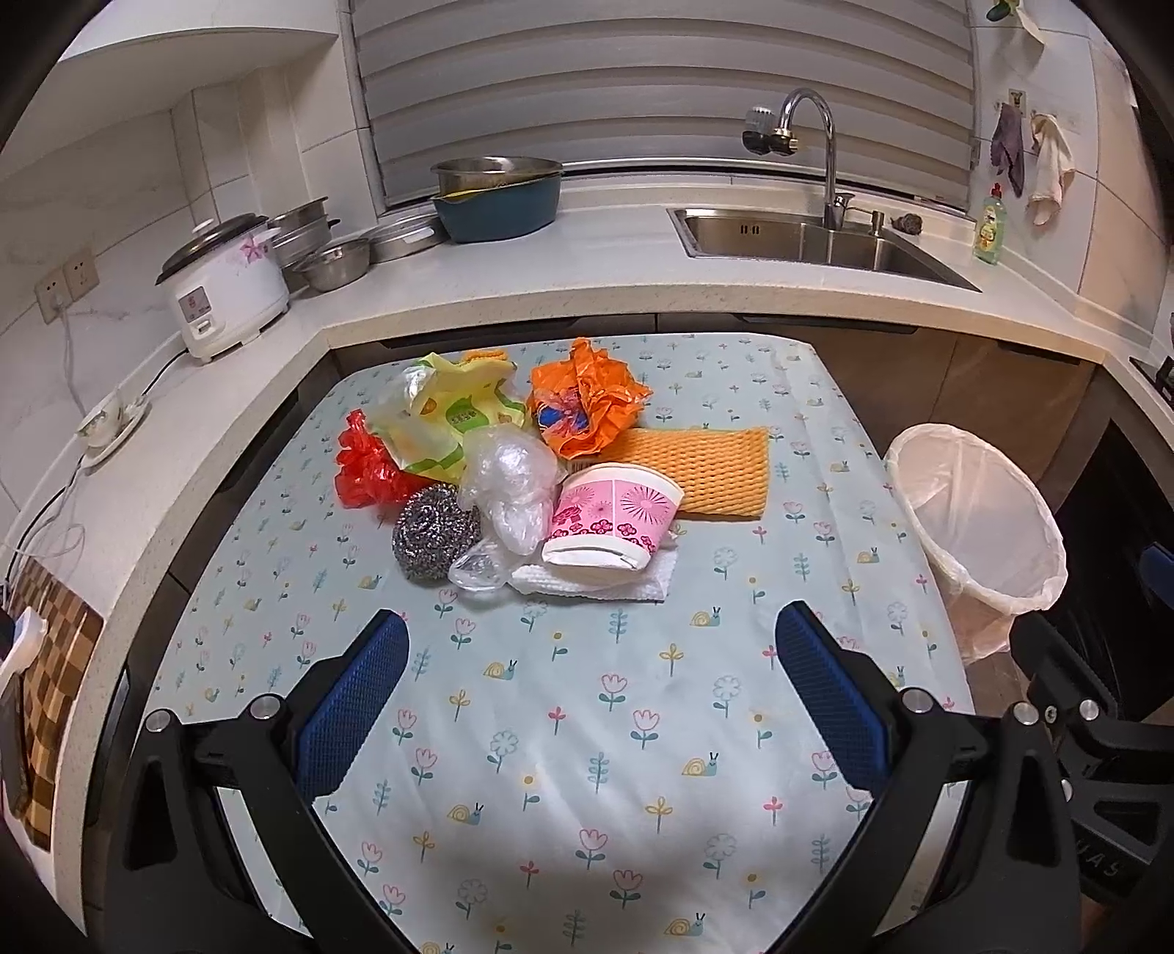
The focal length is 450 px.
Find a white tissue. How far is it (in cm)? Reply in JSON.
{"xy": [595, 584], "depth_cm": 28.1}
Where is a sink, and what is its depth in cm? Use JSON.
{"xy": [800, 239], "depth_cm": 87.5}
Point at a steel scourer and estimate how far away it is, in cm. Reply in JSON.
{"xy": [434, 533], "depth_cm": 30.5}
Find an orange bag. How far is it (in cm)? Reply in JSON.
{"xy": [588, 401], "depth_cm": 35.9}
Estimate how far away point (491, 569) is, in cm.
29.5
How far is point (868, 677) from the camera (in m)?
0.074
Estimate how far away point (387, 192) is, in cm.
97.2
